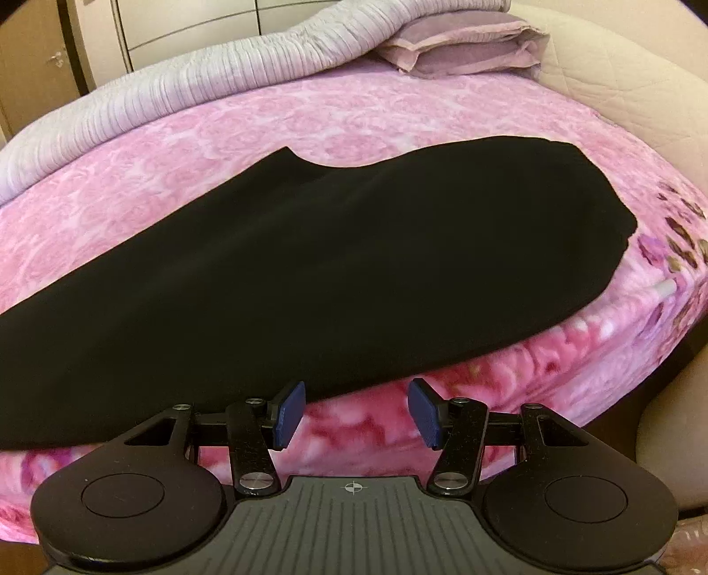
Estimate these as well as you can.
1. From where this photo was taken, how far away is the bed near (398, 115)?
47.6 cm
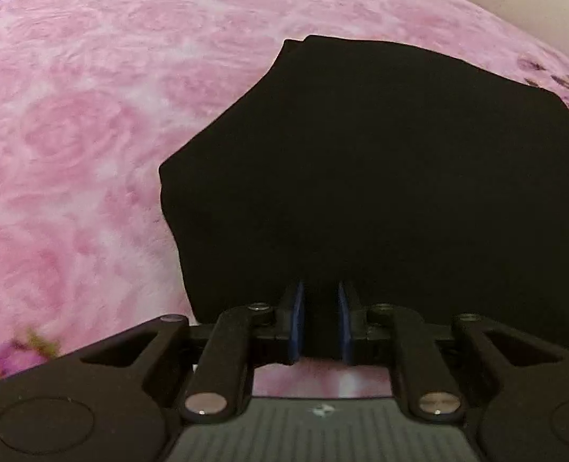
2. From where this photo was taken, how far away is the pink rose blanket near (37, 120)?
26.3 cm
